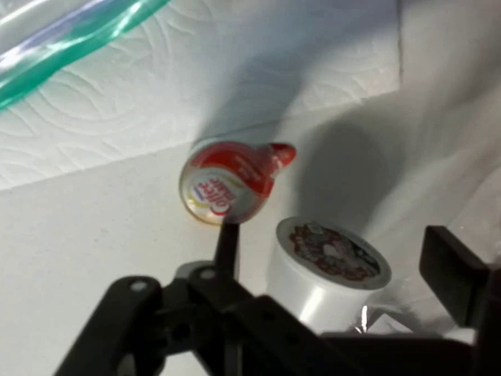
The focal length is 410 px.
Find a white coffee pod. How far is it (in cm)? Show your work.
Location: (319, 298)
Edge pixels: (276, 235), (363, 305)
Apparent span = √((363 − 276)² + (305 − 235)²) = 112 px
Physical span ≈ 4.2 cm
Depth = focal length × physical span ÷ apparent span = 410 × 4.2 ÷ 112 = 15.4 cm
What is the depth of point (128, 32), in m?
0.153
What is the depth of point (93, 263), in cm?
18.2
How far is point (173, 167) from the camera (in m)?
0.173
